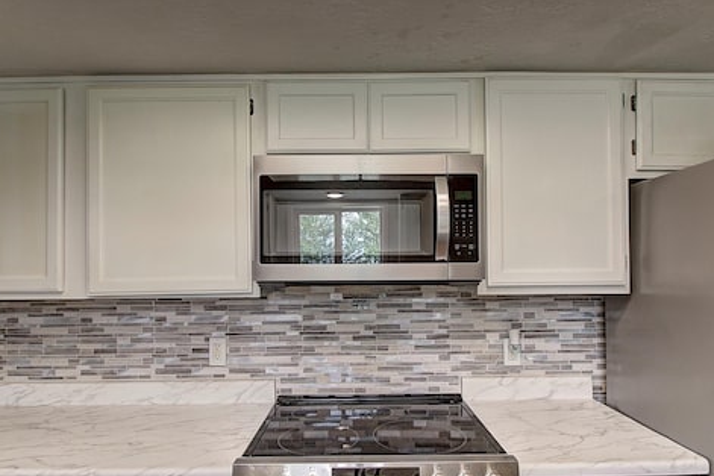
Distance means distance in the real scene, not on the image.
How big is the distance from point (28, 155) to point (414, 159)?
4.32 feet

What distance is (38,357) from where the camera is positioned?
2.06 metres

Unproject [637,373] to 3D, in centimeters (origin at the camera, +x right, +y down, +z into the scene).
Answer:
(96, 46, 178)

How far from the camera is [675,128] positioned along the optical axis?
72.0 inches

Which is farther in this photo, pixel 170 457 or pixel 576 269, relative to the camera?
pixel 576 269

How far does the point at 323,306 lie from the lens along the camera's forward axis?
6.82 feet

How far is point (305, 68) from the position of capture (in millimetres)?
1823

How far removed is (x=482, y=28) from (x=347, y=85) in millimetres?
494

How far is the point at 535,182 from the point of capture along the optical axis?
181cm

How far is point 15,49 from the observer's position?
5.49 feet

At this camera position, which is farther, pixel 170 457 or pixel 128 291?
pixel 128 291

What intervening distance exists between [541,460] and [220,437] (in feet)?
3.13

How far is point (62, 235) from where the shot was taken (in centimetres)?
183

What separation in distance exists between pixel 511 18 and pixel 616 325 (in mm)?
1168

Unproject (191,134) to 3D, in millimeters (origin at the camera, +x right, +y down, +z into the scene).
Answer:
(-559, -349, 1836)

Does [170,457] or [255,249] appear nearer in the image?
[170,457]

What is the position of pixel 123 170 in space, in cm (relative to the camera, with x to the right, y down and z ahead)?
(-79, -22, 182)

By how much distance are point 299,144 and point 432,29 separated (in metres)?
0.57

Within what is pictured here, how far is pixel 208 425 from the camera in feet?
5.79

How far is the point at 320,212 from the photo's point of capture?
175cm

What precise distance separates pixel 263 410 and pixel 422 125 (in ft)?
3.86
